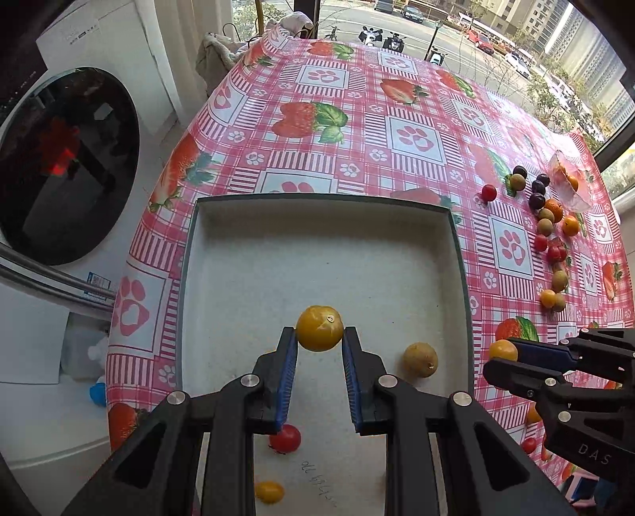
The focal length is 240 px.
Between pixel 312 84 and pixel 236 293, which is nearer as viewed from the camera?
pixel 236 293

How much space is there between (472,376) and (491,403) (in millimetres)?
76

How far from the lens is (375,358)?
0.310 feet

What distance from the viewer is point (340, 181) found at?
0.742 ft

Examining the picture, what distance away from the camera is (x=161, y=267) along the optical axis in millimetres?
173

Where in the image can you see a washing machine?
(67, 166)

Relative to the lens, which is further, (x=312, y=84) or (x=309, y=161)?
(x=312, y=84)

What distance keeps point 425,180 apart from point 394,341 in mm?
172

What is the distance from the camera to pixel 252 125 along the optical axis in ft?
0.784

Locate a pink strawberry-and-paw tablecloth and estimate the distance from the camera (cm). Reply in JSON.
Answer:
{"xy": [412, 135], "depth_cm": 25.4}

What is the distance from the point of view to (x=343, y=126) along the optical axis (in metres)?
0.249

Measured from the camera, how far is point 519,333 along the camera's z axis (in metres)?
0.193

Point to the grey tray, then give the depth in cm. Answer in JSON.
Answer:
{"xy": [456, 246], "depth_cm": 18.3}

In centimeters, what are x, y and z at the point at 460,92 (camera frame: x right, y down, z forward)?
(27.1, -34.3, 31.8)

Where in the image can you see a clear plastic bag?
(571, 182)

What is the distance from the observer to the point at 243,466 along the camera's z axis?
44mm

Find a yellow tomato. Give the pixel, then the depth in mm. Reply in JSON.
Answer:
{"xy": [319, 328], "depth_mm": 112}

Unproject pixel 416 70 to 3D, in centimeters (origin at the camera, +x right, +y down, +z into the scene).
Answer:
(18.6, -38.5, 32.4)

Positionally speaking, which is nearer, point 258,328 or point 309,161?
point 258,328

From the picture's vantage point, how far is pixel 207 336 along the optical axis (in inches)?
6.71

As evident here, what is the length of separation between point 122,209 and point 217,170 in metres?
0.595

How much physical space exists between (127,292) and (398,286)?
8.50 inches
